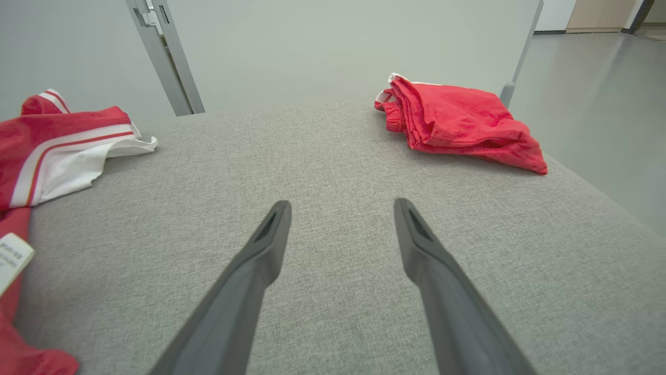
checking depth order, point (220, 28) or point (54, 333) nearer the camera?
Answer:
Point (54, 333).
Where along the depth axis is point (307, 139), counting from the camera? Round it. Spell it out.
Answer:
Thirty-one centimetres.
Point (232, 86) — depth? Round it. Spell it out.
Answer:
Sixty-six centimetres.
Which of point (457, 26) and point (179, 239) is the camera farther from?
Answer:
Point (457, 26).
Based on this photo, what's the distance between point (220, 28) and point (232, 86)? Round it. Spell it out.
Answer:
Thirteen centimetres.
